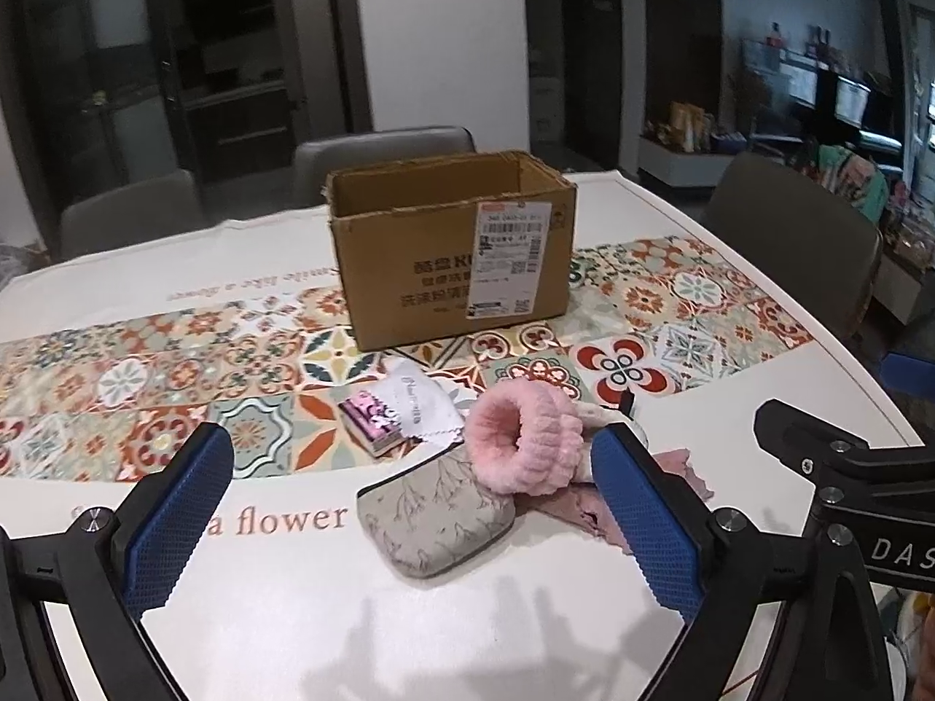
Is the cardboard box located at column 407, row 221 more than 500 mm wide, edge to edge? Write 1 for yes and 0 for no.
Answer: 0
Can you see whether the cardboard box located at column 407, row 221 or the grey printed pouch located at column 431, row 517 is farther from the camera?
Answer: the cardboard box
